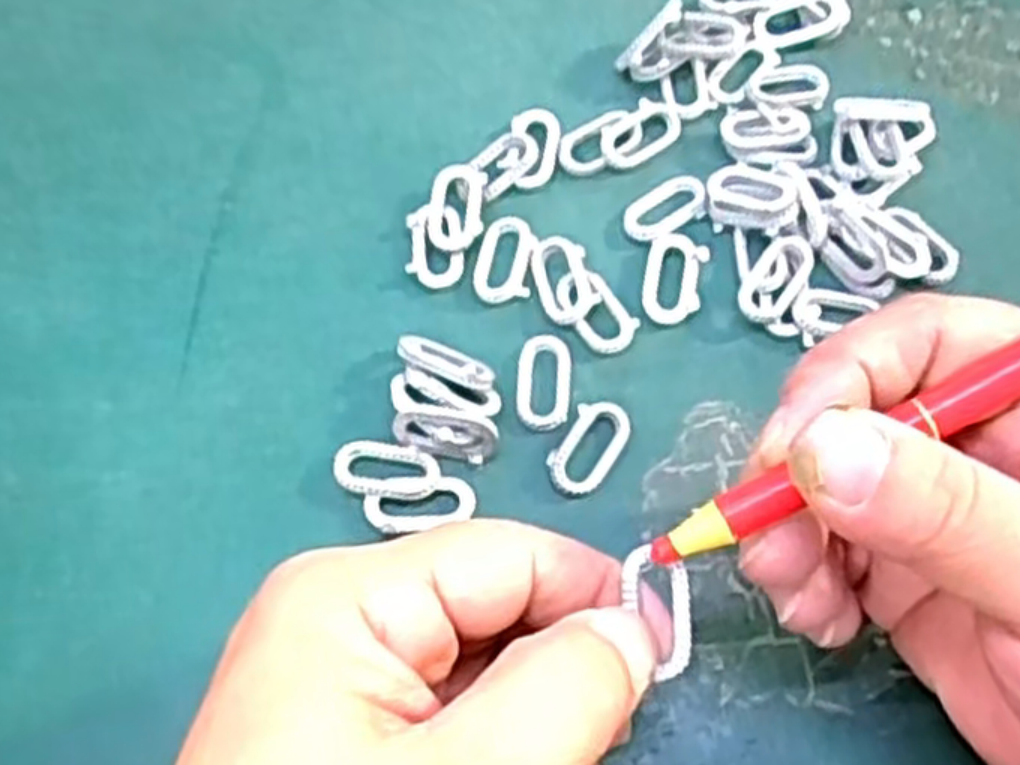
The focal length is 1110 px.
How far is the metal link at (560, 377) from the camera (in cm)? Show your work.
Edge pixels: (546, 334), (542, 430)
Real size ~ 2.4 cm
Apparent size = sqrt((546 - 542)**2 + (430 - 334)**2) = 96 px
Distance = focal length * real size / apparent size = 1110 * 2.4 / 96 = 27.8 cm
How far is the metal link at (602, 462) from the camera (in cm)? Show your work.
Edge pixels: (615, 403), (562, 493)
Real size ~ 2.5 cm
Apparent size = sqrt((615 - 562)**2 + (493 - 403)**2) = 104 px
Distance = focal length * real size / apparent size = 1110 * 2.5 / 104 = 26.7 cm
